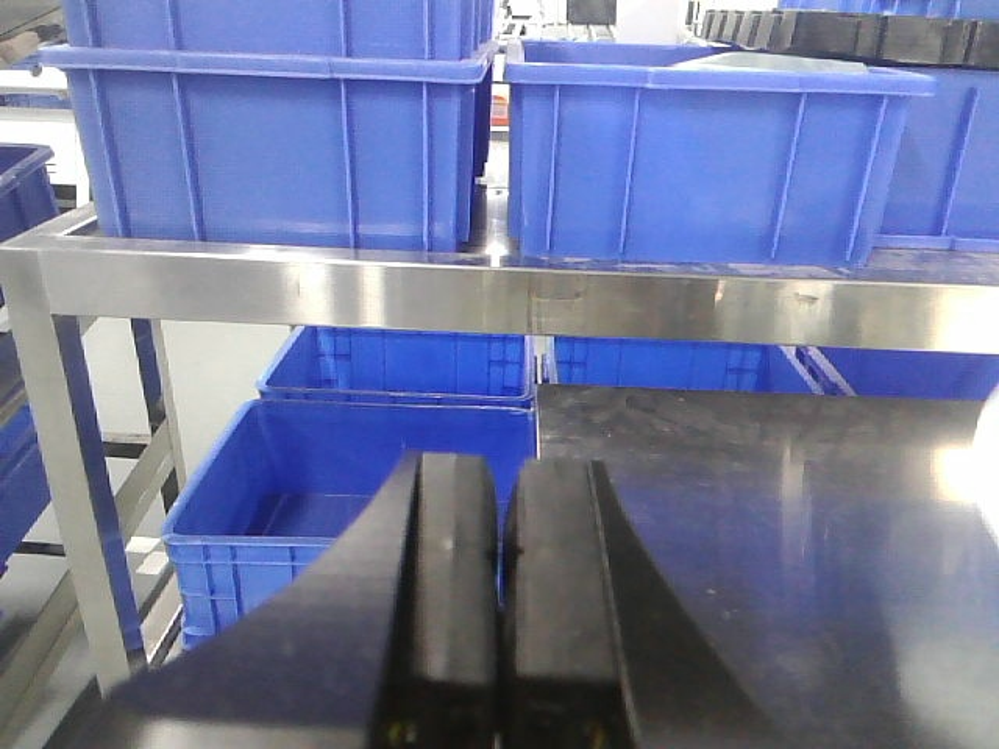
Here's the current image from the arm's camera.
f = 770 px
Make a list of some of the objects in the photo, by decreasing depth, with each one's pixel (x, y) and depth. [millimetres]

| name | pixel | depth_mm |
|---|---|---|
| blue plastic crate | [322, 364] | 1448 |
| blue plastic crate | [626, 362] | 1414 |
| blue plastic crate | [284, 479] | 1161 |
| blue plastic crate | [945, 186] | 757 |
| blue plastic crate | [483, 119] | 736 |
| blue plastic crate | [620, 153] | 655 |
| blue plastic crate | [311, 150] | 645 |
| metal shelf rack | [55, 275] | 639 |

